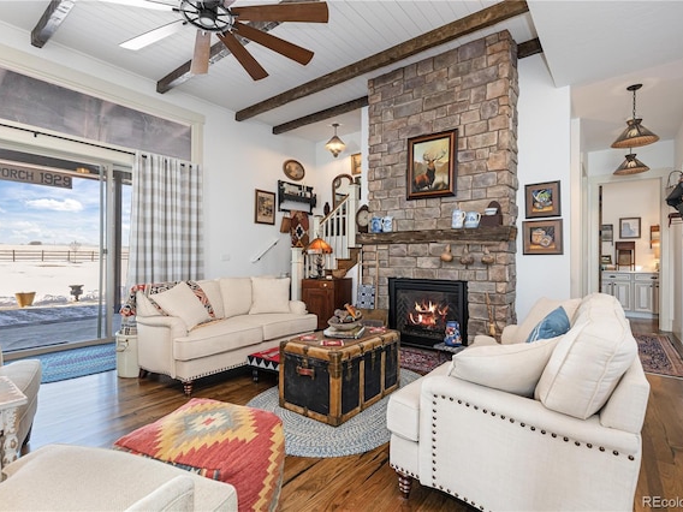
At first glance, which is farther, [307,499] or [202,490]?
[307,499]

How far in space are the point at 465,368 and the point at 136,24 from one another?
14.5 feet

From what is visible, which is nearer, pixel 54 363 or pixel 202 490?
pixel 202 490

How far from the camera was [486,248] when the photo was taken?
4.10 metres

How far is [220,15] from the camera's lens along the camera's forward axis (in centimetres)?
256

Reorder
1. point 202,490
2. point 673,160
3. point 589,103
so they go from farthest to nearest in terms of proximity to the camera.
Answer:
point 673,160, point 589,103, point 202,490

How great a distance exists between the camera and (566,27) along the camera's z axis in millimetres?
3035

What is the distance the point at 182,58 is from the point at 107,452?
4.50 metres

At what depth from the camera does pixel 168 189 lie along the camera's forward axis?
5.01m

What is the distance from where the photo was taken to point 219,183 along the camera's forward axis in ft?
19.0

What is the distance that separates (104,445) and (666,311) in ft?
24.1

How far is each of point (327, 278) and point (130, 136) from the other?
131 inches

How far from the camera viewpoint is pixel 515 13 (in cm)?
340

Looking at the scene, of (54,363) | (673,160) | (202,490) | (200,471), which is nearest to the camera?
(202,490)

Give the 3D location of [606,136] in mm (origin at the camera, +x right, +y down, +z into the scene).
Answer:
(4077, -1843, 5769)

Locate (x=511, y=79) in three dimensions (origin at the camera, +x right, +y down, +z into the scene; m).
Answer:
(1.84, -1.91, 4.04)

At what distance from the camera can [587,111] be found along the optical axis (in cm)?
488

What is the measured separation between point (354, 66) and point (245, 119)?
227 cm

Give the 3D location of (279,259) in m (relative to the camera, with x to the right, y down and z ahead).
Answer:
(-1.14, 0.05, 6.79)

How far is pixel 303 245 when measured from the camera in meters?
6.66

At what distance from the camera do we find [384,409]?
270 cm

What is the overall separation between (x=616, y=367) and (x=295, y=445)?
171cm

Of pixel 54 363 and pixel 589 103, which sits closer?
pixel 54 363
